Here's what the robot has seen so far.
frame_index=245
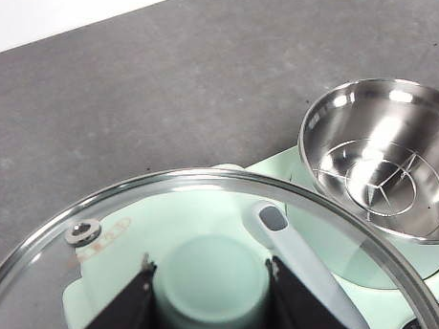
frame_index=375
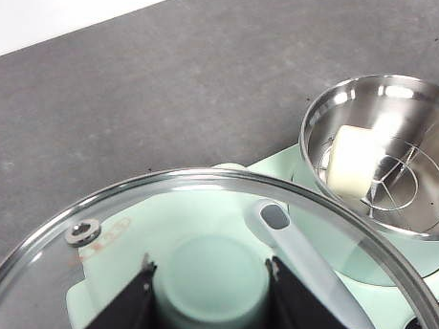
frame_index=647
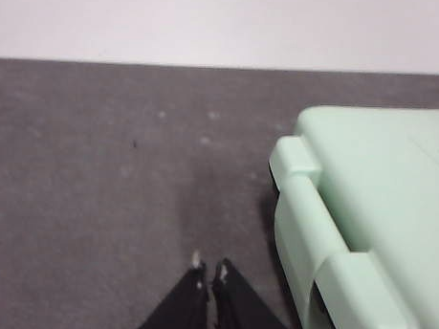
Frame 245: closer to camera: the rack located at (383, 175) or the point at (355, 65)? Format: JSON {"answer": "rack located at (383, 175)"}
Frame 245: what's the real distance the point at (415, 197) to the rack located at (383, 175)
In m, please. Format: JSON {"answer_m": 0.035}
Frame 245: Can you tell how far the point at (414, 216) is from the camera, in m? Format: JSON {"answer_m": 0.394}
